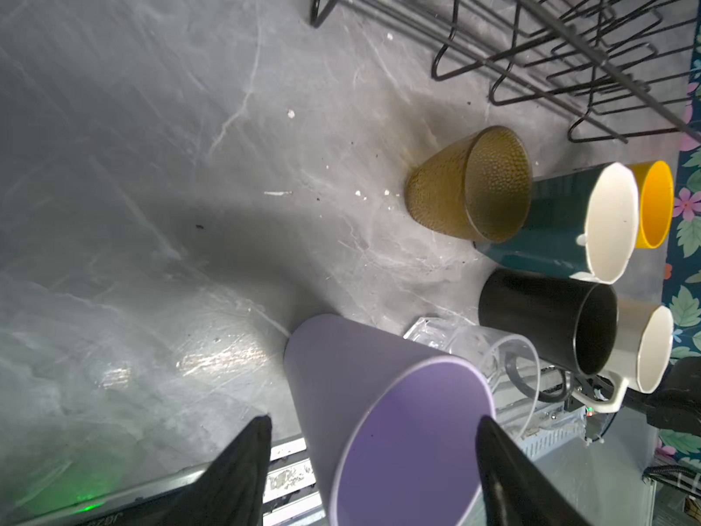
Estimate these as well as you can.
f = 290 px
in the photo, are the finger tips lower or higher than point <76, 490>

Higher.

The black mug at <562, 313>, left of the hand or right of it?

right

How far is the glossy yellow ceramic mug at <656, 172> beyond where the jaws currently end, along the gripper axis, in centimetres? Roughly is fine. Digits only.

24

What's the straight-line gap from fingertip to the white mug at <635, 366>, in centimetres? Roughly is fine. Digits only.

31

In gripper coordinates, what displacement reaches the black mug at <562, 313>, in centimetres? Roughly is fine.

right by 16, down by 6 and forward by 14

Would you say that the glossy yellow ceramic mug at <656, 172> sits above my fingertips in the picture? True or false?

True.

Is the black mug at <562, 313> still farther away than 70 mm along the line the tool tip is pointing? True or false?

True.

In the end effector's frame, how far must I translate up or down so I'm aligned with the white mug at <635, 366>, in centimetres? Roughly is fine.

down by 11

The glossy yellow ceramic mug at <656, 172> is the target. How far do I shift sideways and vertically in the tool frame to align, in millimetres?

right by 292 and up by 34

